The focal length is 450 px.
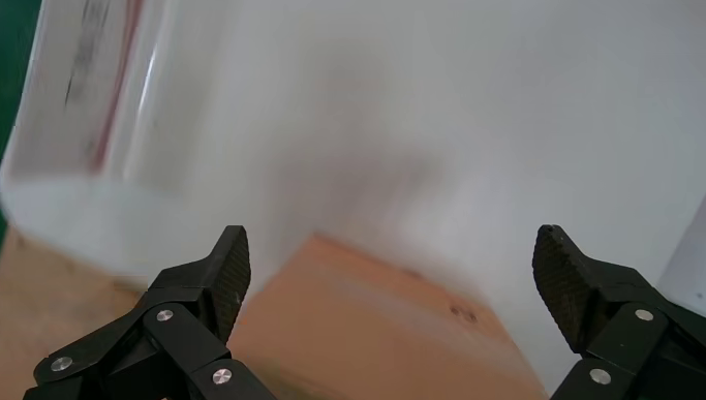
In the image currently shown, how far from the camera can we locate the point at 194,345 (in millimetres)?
94

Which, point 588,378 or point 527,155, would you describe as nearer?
point 588,378

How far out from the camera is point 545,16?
15.72 inches

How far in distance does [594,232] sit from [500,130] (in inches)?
5.42

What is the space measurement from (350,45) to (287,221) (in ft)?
0.545

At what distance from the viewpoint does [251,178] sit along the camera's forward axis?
409 mm

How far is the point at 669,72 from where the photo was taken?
0.413 m

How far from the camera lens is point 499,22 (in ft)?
1.306

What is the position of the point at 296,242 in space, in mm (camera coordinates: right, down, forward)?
(-53, 40, 420)

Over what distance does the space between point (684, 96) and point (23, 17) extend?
58.9 centimetres

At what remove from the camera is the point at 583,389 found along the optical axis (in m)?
0.081

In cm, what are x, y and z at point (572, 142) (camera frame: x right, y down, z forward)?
(20.4, -5.4, 41.8)

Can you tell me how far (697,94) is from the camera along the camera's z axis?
16.44 inches

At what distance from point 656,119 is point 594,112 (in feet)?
0.202

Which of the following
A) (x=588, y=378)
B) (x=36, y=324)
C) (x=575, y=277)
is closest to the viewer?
(x=588, y=378)

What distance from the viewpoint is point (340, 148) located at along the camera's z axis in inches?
16.08

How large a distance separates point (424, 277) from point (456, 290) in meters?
0.035

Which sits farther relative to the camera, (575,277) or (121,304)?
(121,304)

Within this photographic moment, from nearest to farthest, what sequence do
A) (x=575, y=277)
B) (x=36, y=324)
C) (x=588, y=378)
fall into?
(x=588, y=378) < (x=575, y=277) < (x=36, y=324)

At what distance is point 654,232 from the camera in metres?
0.433

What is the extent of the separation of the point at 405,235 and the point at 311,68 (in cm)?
17.3

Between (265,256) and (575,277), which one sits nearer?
(575,277)

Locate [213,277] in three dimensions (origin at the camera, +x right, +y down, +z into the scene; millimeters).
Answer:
(-38, 21, 123)
